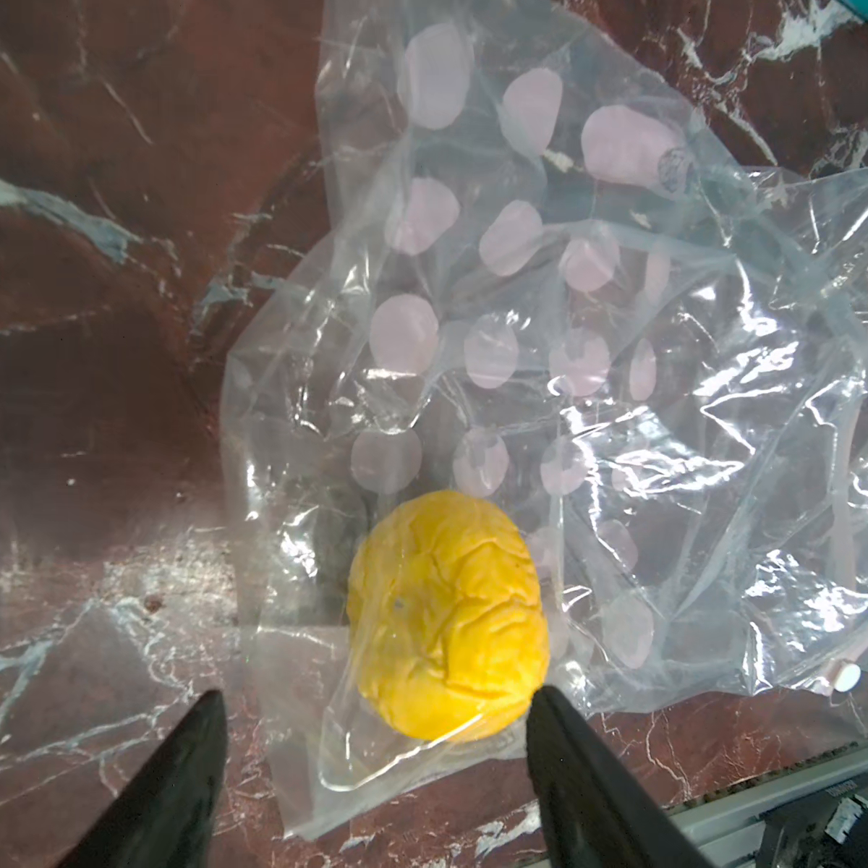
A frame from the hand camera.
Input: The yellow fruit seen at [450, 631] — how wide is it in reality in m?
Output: 0.058
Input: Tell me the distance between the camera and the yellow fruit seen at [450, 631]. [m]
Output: 0.134
